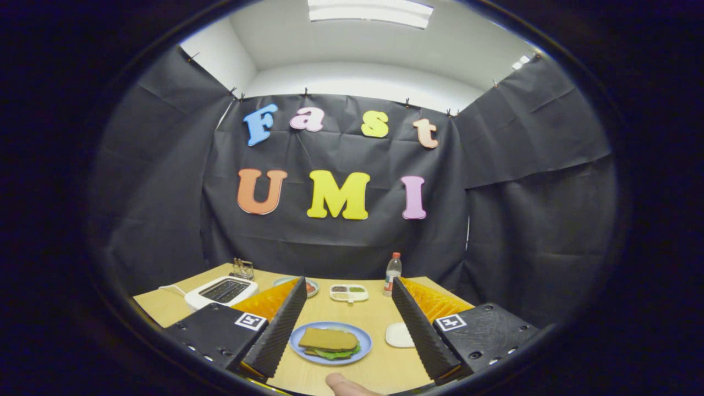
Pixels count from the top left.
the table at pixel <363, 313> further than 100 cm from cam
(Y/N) N
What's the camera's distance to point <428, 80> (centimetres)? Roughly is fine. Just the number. 126
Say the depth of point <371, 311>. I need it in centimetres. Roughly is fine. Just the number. 53
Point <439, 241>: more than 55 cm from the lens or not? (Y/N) Y
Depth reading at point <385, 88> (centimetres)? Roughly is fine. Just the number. 119
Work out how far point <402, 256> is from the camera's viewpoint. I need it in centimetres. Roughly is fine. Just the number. 104
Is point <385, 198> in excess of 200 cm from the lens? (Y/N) N
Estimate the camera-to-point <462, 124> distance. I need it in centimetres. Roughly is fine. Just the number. 112
